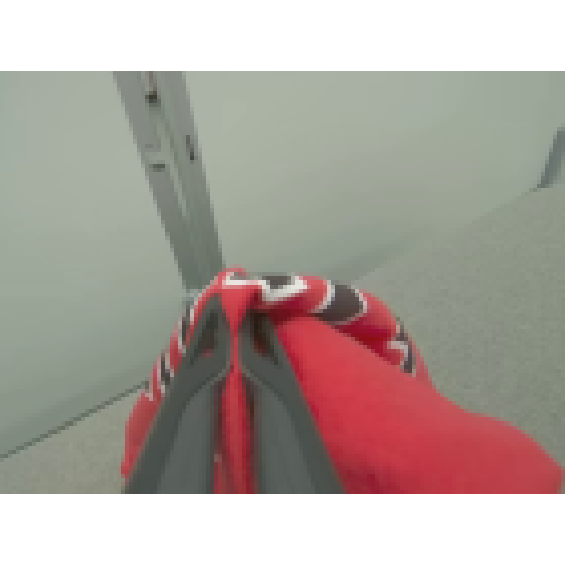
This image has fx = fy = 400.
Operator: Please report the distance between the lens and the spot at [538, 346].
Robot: Around 40 centimetres.
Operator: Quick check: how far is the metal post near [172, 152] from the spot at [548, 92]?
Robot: Around 82 centimetres.
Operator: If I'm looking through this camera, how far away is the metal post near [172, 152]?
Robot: Around 53 centimetres.
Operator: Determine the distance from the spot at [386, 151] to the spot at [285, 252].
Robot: Around 25 centimetres.
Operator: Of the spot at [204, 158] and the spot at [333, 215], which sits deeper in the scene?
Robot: The spot at [333, 215].
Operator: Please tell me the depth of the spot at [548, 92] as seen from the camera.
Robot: Around 89 centimetres.
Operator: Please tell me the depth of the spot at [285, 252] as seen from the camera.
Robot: Around 73 centimetres.
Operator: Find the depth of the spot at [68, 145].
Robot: Around 45 centimetres.
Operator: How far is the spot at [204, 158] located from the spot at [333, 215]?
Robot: Around 28 centimetres.
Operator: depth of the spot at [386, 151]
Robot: Around 73 centimetres.
